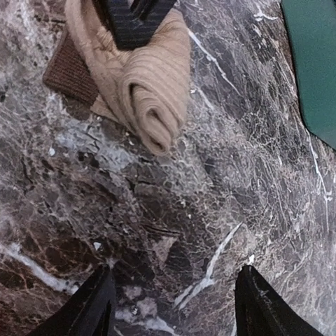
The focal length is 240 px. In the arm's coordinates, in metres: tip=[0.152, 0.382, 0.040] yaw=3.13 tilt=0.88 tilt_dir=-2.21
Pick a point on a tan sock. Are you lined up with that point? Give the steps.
Tan sock: at (146, 84)
Where the gripper would land, going straight down: (144, 277)
Gap right in the picture ≈ -0.022 m
Gap up in the picture ≈ 0.081 m
Picture right, in the arm's axes = (cos(yaw), sin(yaw)) = (cos(3.13), sin(3.13)) = (-1.000, 0.012)
Picture up, in the arm's axes = (-sin(yaw), cos(yaw)) = (-0.012, -1.000)
Move = gap right × picture right + gap up × picture up = -0.022 × (-1.000, 0.012) + 0.081 × (-0.012, -1.000) = (0.021, -0.081) m
Target = tip + move = (0.152, 0.382) + (0.021, -0.081) = (0.173, 0.301) m
Length of the move = √(0.021² + (-0.081)²) = 0.084 m
Lined up (within 0.02 m)? 0.084 ≥ 0.02, so no
